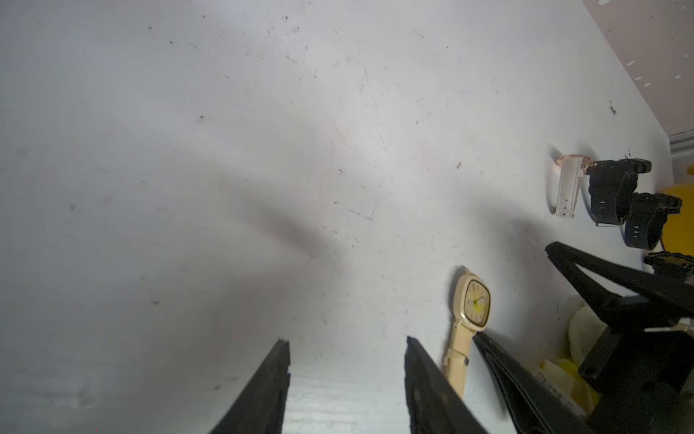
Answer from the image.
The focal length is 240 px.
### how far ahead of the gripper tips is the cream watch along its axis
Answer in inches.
About 3 in.

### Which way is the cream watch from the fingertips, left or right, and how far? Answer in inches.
I'd say 4 in to the right.

